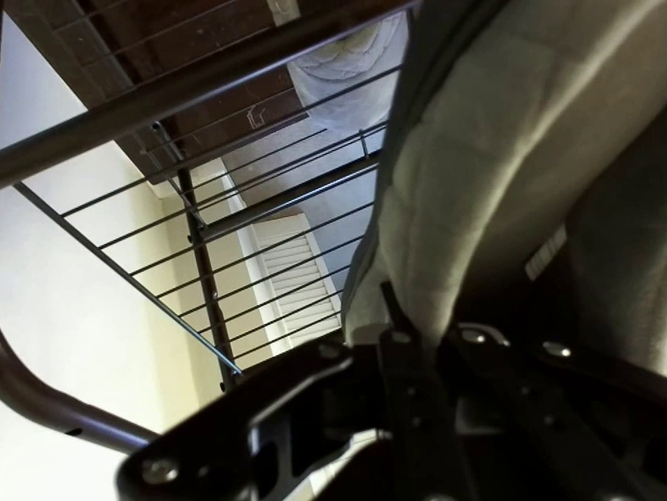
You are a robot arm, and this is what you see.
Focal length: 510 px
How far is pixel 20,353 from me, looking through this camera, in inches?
27.3 inches
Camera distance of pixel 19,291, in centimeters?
73.9 centimeters
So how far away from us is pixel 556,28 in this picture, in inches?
3.8 inches
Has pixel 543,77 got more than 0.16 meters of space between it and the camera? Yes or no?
no
